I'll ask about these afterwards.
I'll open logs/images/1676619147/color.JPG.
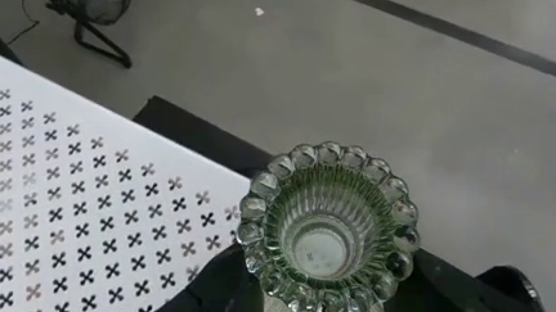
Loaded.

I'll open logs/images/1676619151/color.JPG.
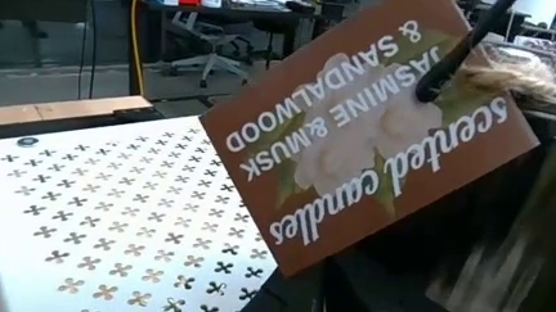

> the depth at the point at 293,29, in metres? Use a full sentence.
The depth of the point at 293,29 is 3.74 m.
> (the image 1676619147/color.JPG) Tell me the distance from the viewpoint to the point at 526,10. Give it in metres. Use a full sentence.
From the lens, the point at 526,10 is about 1.70 m away.
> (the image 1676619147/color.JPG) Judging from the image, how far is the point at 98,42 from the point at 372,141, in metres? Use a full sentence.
distance from the point at 98,42 to the point at 372,141 is roughly 1.10 m
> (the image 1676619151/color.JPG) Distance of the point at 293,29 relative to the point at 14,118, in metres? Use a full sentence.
distance from the point at 14,118 to the point at 293,29 is roughly 3.37 m
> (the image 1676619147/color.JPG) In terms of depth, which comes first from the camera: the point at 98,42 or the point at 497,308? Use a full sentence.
Of the point at 98,42 and the point at 497,308, the lower depth value goes to the point at 497,308.
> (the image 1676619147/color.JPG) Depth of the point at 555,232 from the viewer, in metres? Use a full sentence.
The distance from the camera to the point at 555,232 is 1.21 m.
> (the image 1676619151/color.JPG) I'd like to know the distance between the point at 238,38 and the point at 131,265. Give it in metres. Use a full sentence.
Between the point at 238,38 and the point at 131,265, the distance is 3.73 m.
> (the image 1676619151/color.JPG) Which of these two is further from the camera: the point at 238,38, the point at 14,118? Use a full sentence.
As for the point at 238,38 and the point at 14,118, the farther away is the point at 238,38.
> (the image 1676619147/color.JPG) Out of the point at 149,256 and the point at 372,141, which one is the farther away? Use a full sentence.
Of the point at 149,256 and the point at 372,141, the one with the larger depth is the point at 372,141.
